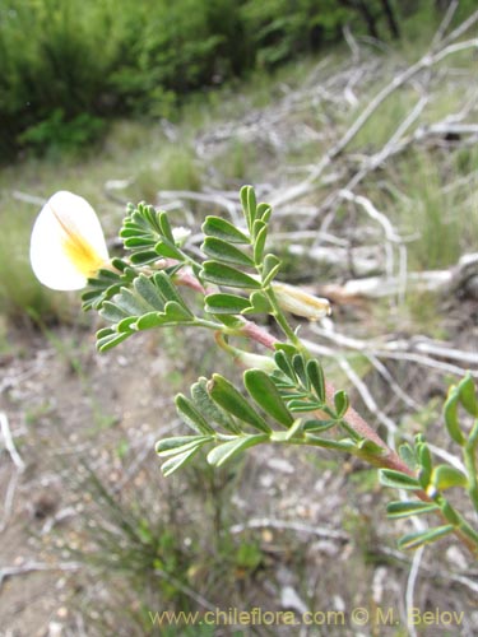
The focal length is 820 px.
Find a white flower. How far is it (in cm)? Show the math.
Position in the image: (66, 242)
Edge pixels: (65, 289), (69, 193)
Size in the image = sqrt((69 - 65)**2 + (289 - 193)**2) = 96 px
Physical size ~ 1.3 cm
Distance from the camera = focal length * physical size / size in the image = 820 * 1.3 / 96 = 11.1 cm
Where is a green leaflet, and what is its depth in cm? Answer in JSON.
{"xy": [235, 403], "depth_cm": 10.0}
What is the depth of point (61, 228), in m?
0.113
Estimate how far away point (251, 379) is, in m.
0.093
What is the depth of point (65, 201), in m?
0.114
